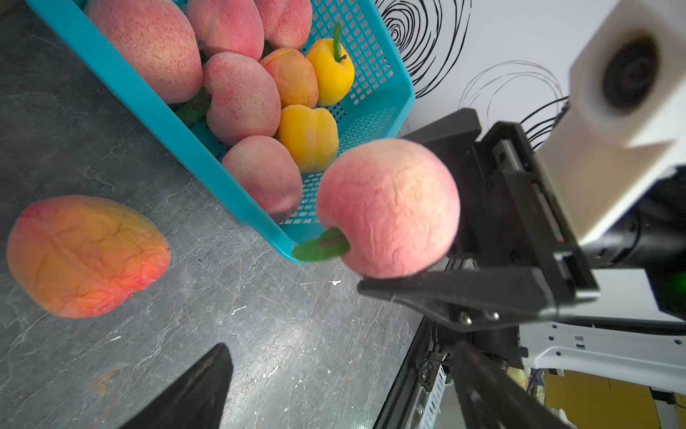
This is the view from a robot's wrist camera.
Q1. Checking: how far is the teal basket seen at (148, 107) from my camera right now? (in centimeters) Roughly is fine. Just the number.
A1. 13

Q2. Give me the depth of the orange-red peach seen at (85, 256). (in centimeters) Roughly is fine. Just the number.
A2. 13

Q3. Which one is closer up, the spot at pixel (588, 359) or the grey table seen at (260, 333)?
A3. grey table seen at (260, 333)

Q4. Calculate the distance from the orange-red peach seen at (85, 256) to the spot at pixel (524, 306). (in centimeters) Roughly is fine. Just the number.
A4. 22

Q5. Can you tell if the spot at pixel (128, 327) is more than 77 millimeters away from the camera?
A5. Yes

